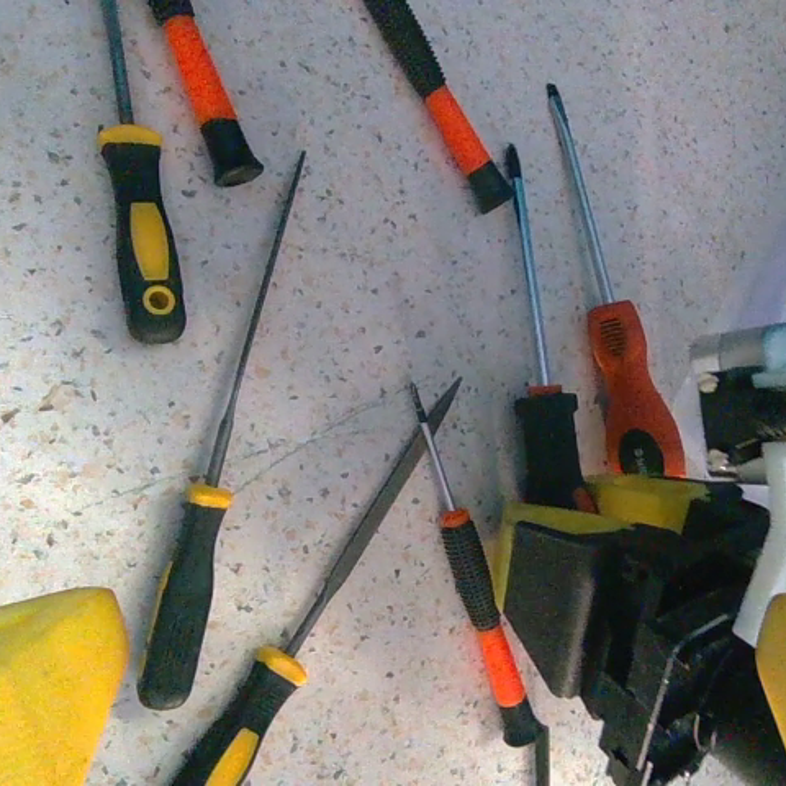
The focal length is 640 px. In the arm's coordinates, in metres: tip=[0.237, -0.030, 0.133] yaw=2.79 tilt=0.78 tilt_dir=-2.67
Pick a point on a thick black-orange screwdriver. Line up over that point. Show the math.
Thick black-orange screwdriver: pixel (424, 64)
Spot straight below the gripper: (227, 531)
Offset right in the image ≈ 0.066 m
Offset up in the image ≈ 0.163 m
Image right, in the arm's axes = (cos(yaw), sin(yaw)) = (cos(2.79), sin(2.79)) = (-0.939, 0.344)
Image up, in the arm's axes = (-sin(yaw), cos(yaw)) = (-0.344, -0.939)
Move = offset right · image right + offset up · image up = 0.066 · (-0.939, 0.344) + 0.163 · (-0.344, -0.939) = (-0.118, -0.130) m
Target = tip + move = (0.237, -0.030) + (-0.118, -0.130) = (0.119, -0.160) m
Distance to move = √((-0.118)² + (-0.130)²) = 0.176 m
Already lined up (within 0.02 m)? 0.176 ≥ 0.02, so no
